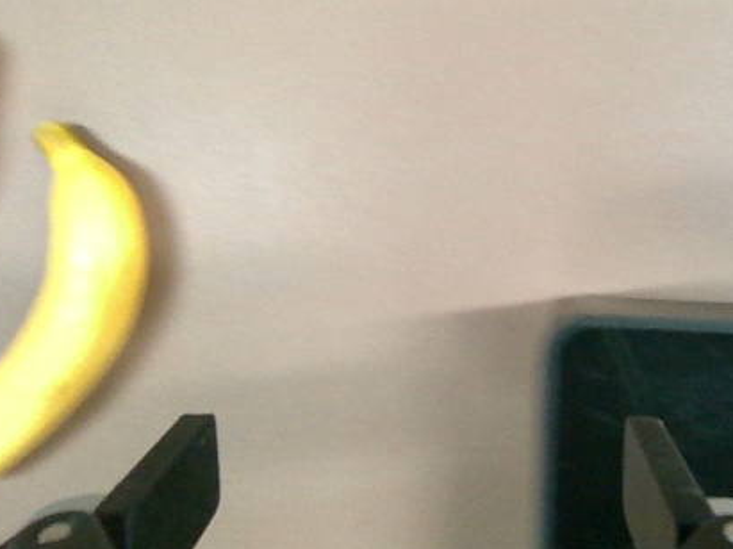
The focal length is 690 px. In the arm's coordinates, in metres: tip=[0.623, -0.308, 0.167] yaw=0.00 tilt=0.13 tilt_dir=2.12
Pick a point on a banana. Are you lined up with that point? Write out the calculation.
Banana: at (72, 337)
Where the gripper would land: (469, 330)
Offset right in the image ≈ -0.180 m
Offset up in the image ≈ 0.003 m
Image right, in the arm's axes = (cos(yaw), sin(yaw)) = (cos(0.00), sin(0.00)) = (1.000, 0.000)
Image up, in the arm's axes = (-sin(yaw), cos(yaw)) = (0.000, 1.000)
Move = offset right × image right + offset up × image up = -0.180 × (1.000, 0.000) + 0.003 × (0.000, 1.000) = (-0.180, 0.003) m
New position = tip + move = (0.623, -0.308) + (-0.180, 0.003) = (0.443, -0.305) m
Distance to move = √((-0.180)² + 0.003²) = 0.180 m
Lined up (within 0.02 m)? 0.180 ≥ 0.02, so no
